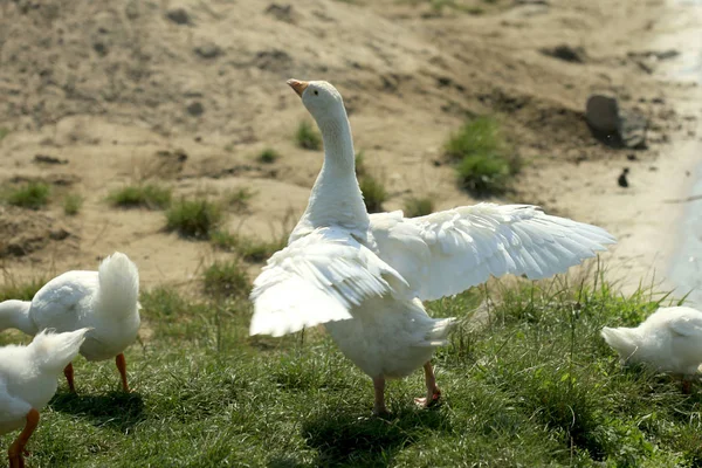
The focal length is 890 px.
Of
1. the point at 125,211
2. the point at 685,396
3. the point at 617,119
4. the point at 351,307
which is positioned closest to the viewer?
the point at 351,307

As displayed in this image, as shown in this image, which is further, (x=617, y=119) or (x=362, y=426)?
(x=617, y=119)

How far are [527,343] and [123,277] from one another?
2.55 metres

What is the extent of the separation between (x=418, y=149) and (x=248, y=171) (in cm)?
197

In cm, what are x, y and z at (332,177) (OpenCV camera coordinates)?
(-11, -35, 542)

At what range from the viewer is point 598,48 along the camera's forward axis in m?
13.1

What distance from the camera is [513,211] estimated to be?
5.30 meters

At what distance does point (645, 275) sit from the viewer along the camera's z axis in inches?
286

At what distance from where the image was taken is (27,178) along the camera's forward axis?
29.6 ft

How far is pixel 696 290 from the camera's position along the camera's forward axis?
683 cm

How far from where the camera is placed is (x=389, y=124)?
10469 millimetres

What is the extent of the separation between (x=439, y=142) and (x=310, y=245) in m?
5.83

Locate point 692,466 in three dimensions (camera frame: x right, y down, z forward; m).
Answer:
(1.89, 1.28, 4.91)

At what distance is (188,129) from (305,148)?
4.50 ft

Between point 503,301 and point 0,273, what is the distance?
14.5ft

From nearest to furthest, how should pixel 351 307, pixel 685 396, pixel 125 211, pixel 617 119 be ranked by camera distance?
pixel 351 307 < pixel 685 396 < pixel 125 211 < pixel 617 119

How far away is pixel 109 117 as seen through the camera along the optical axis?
1012 cm

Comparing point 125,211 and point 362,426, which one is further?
point 125,211

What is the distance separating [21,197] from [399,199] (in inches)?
146

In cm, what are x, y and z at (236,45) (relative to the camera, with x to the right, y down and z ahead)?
(-142, -235, 1106)

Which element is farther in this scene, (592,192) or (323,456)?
(592,192)

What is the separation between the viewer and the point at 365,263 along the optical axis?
14.8ft

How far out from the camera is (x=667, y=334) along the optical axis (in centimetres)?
552
